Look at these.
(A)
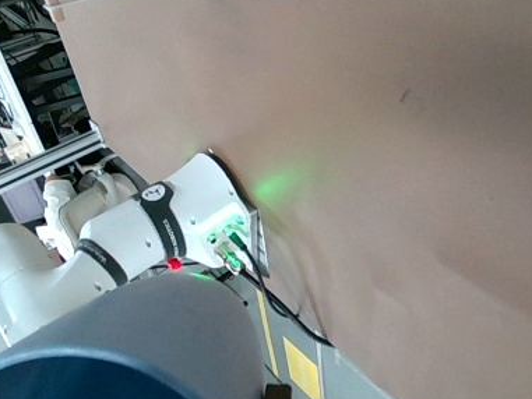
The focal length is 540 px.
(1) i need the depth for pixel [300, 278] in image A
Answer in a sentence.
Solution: The depth of pixel [300, 278] in image A is 89.6 centimetres.
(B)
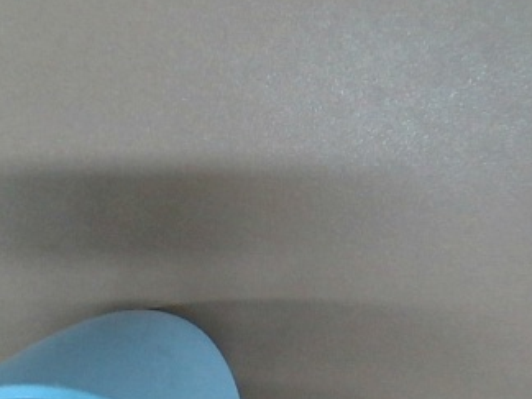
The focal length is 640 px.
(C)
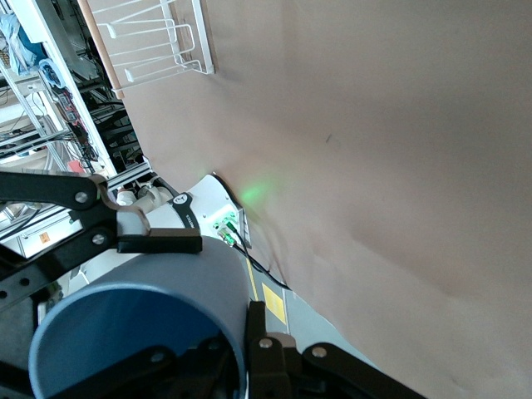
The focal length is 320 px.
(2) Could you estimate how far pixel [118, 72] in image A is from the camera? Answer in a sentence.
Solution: The camera is separated from pixel [118, 72] in image A by 116.4 centimetres.
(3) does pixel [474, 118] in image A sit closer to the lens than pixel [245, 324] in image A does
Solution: No
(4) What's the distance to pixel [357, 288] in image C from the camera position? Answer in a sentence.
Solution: The distance between the lens and pixel [357, 288] in image C is 64.3 centimetres.
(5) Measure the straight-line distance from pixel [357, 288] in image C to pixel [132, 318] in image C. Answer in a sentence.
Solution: A string stretched from pixel [357, 288] in image C to pixel [132, 318] in image C would measure 54.4 centimetres.
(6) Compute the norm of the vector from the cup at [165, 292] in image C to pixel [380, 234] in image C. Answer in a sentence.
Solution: As the crow flies, the cup at [165, 292] in image C to pixel [380, 234] in image C is 45.5 centimetres.
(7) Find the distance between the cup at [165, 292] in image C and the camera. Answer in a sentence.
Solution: The cup at [165, 292] in image C sits 11.1 centimetres from the camera.
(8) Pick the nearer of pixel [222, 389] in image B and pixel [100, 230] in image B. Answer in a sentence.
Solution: Comparing pixel [222, 389] in image B and pixel [100, 230] in image B, the smaller distance from the camera belongs to pixel [222, 389] in image B.
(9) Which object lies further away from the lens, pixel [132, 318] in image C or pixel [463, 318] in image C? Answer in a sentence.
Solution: Of the pair pixel [132, 318] in image C and pixel [463, 318] in image C, the one farther out is pixel [463, 318] in image C.
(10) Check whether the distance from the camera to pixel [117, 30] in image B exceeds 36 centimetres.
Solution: No
